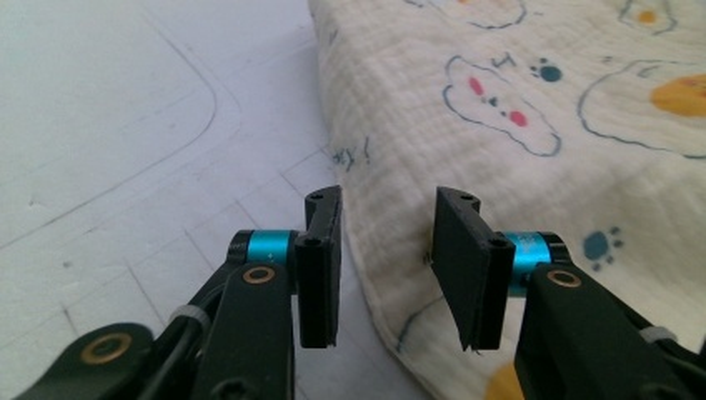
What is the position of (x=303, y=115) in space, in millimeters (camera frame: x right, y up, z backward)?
(-21, 36, -155)

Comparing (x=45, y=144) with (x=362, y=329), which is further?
(x=45, y=144)

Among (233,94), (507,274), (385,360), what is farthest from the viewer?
(233,94)

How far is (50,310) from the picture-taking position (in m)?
0.105

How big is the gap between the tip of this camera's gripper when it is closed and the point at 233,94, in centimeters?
9.4

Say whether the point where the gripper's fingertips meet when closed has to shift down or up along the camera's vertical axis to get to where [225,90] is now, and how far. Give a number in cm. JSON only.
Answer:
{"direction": "up", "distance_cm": 5.6}

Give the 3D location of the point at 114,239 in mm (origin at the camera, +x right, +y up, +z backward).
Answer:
(-79, -13, -118)

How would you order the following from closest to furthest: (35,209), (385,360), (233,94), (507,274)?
(507,274)
(385,360)
(35,209)
(233,94)

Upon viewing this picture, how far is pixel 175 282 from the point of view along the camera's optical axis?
0.369 ft

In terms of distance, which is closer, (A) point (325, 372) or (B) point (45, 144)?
(A) point (325, 372)

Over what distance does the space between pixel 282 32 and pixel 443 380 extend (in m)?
0.173

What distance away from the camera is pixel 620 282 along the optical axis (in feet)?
0.369

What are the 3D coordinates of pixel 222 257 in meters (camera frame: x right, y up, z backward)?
(-0.043, -0.019, -0.118)

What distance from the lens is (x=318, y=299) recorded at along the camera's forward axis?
0.239ft

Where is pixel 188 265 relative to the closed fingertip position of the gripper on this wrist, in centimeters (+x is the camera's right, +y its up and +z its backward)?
(-6.2, -1.4, -0.2)

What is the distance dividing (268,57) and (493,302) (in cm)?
15.2

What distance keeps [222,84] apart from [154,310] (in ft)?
0.330

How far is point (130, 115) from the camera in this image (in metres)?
0.147

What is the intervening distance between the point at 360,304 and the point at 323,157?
6.4cm

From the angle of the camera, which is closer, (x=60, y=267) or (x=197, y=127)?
(x=60, y=267)

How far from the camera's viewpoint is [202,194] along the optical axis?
0.427 ft

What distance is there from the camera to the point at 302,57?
176mm

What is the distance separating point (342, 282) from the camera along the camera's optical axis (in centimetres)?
10.1

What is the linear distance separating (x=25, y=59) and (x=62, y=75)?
0.021 m

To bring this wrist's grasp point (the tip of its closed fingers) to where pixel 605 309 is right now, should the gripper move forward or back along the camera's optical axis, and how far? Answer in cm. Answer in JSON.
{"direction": "back", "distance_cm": 5.4}

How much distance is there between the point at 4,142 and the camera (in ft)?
0.444
